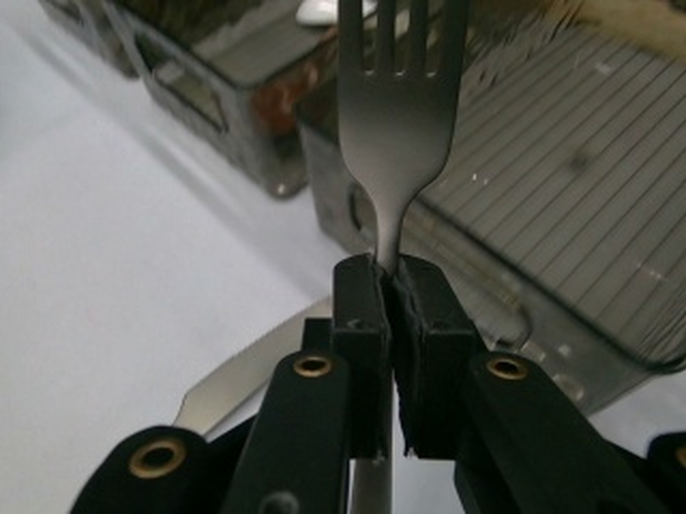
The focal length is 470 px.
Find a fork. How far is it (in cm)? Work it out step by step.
Pixel: (395, 99)
Endpoints: (340, 135), (451, 138)
Span in pixels = sqrt((451 - 340)^2 + (138 - 135)^2) = 111 px
True span ≈ 2.3 cm
Distance = focal length * true span / span in pixels = 470 * 2.3 / 111 = 9.7 cm
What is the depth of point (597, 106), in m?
0.27
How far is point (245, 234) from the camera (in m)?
0.25
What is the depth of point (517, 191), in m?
0.24
